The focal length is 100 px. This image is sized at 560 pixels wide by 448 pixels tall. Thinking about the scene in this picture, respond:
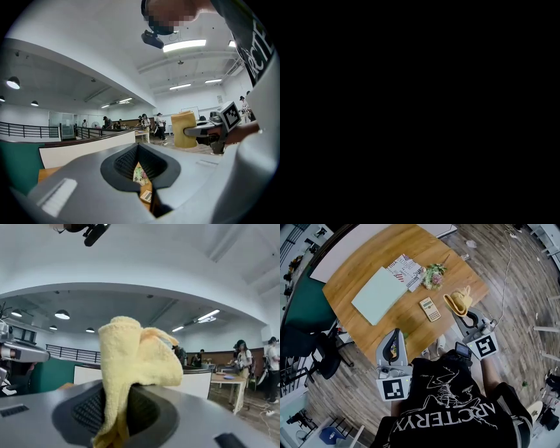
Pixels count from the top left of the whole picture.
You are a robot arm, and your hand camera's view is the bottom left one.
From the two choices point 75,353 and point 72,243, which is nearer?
point 72,243

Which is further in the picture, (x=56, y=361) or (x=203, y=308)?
(x=203, y=308)

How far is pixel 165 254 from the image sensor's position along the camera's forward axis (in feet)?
4.868

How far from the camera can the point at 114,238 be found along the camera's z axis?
1238 mm

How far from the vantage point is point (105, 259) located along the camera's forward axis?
119.8 cm

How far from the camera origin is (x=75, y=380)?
0.940 m

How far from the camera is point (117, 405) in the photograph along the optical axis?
0.283 feet

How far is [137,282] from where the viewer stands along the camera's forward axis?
1.290 m

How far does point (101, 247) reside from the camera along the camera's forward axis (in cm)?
117.7

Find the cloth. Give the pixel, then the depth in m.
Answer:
[132,357], 0.097 m

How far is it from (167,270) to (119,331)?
5.872ft

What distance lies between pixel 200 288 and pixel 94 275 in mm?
1754

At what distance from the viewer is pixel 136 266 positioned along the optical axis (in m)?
1.313

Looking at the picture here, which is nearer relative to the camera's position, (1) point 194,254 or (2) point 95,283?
(2) point 95,283

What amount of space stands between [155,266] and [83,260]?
1.162m

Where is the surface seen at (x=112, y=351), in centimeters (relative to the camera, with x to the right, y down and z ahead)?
(-2.6, 1.5, 9.1)

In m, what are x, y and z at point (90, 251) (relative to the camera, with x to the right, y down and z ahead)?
(-0.747, -1.407, 1.130)
